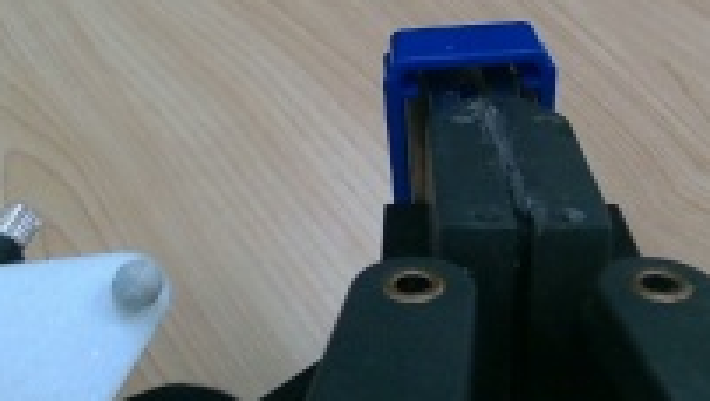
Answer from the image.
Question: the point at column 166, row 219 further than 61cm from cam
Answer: nope

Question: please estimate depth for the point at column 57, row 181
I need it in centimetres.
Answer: roughly 27.6cm

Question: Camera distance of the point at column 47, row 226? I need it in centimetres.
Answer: roughly 26.4cm

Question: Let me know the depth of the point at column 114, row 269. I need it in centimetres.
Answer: roughly 9.2cm

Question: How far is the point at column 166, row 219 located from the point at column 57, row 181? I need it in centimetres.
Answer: roughly 4.5cm

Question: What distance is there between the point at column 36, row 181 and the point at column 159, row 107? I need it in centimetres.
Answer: roughly 4.9cm

